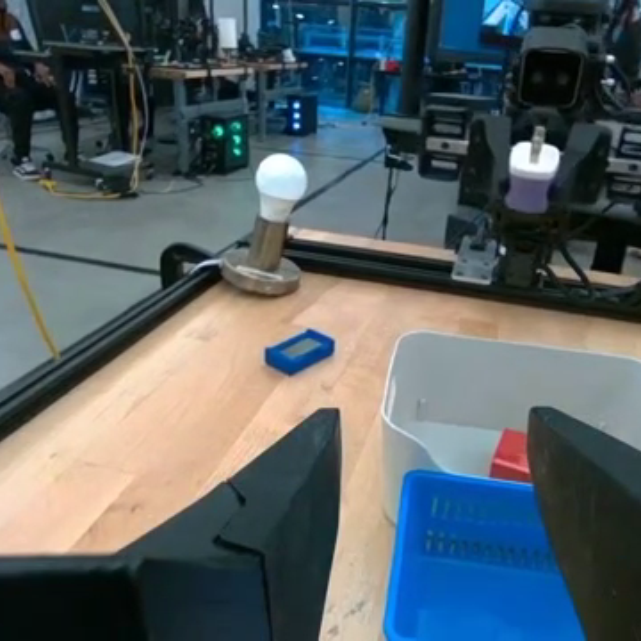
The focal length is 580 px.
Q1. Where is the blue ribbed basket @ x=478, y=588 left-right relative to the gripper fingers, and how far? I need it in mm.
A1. 46 mm right

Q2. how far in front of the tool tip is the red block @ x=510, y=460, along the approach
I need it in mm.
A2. 250 mm

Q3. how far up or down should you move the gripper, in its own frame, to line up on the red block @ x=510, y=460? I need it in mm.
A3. 169 mm down

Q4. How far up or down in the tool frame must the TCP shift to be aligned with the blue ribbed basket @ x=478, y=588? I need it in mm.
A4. 198 mm down

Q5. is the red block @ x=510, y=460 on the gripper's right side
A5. yes

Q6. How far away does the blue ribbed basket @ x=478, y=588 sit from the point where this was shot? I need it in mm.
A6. 330 mm

